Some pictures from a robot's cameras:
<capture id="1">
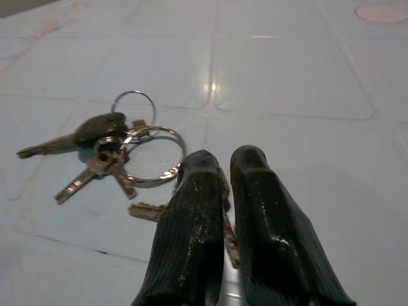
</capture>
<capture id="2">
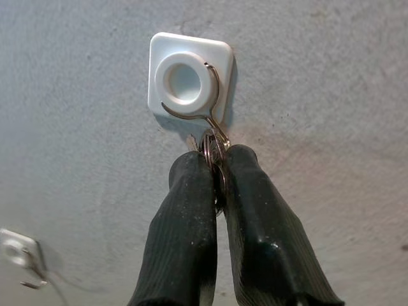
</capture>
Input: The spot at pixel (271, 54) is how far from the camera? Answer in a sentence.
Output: I'd say 113mm.
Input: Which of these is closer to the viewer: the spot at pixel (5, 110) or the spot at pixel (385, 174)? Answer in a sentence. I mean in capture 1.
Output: The spot at pixel (385, 174) sits closer.
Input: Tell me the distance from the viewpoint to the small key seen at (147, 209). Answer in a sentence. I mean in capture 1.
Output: It's roughly 126mm from the lens.
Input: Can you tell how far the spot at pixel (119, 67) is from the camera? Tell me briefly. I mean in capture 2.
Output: Depth: 140mm.
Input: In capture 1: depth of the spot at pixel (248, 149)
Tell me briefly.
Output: 102mm.
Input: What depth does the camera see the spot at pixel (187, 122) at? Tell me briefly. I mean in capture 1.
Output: Approximately 166mm.
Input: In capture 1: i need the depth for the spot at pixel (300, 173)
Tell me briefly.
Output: Close to 133mm.
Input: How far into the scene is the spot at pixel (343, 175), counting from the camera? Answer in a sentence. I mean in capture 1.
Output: The spot at pixel (343, 175) sits about 129mm away.
